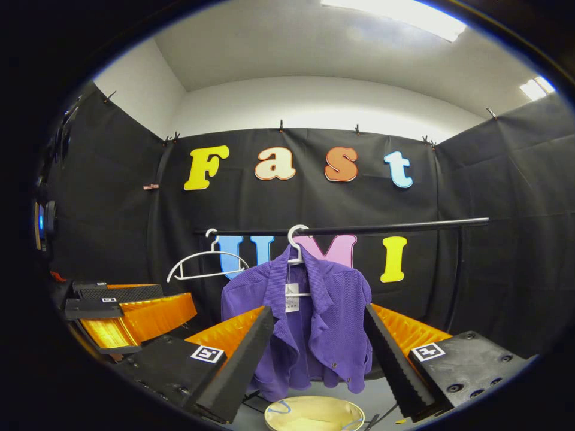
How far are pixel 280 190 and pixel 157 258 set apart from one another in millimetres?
850

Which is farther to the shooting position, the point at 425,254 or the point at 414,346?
the point at 425,254

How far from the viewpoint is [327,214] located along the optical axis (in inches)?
37.30

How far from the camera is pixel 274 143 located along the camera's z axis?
1057 millimetres

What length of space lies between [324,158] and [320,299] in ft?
2.90

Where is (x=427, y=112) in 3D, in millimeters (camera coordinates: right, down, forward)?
(1639, -1488, 1529)

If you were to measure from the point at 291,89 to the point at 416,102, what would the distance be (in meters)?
1.55

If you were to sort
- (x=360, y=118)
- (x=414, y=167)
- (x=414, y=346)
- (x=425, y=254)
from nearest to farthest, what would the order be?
(x=414, y=346)
(x=425, y=254)
(x=414, y=167)
(x=360, y=118)

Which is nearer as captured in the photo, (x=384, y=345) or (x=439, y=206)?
(x=384, y=345)

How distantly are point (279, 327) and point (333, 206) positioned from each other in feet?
2.44

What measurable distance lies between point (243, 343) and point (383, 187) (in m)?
1.10

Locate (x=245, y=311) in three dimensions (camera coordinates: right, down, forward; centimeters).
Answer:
(-10.2, 23.9, 36.9)

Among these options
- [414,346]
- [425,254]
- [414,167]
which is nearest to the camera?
[414,346]

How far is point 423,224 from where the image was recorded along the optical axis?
0.935 feet

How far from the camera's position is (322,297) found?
37.9 cm

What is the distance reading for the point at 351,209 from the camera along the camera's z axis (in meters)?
0.96

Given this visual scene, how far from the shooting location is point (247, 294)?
39.1cm

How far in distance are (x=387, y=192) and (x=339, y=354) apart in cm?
95.0

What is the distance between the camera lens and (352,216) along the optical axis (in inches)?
37.22

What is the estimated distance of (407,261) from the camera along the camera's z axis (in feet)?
2.83

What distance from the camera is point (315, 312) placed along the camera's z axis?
0.36m

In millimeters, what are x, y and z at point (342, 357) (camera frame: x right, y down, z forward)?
(129, 438, 363)

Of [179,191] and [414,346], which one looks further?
[179,191]
